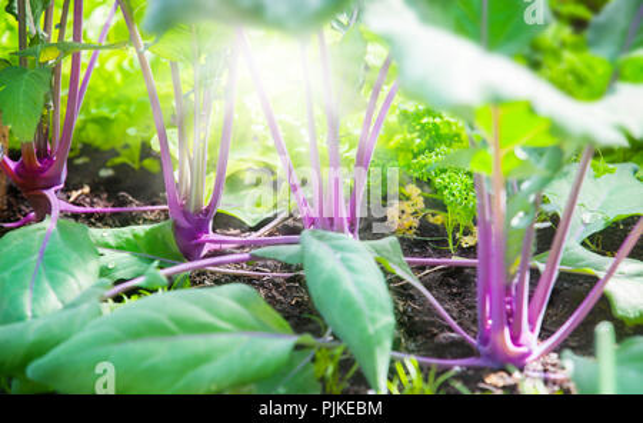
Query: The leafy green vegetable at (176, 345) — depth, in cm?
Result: 49.0 centimeters
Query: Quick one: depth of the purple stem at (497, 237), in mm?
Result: 526 millimeters
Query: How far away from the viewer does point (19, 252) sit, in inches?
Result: 23.3 inches
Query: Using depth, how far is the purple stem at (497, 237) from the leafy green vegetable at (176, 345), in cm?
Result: 18.8 centimeters
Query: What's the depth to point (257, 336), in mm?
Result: 507 millimeters
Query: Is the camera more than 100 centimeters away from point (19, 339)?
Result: nope
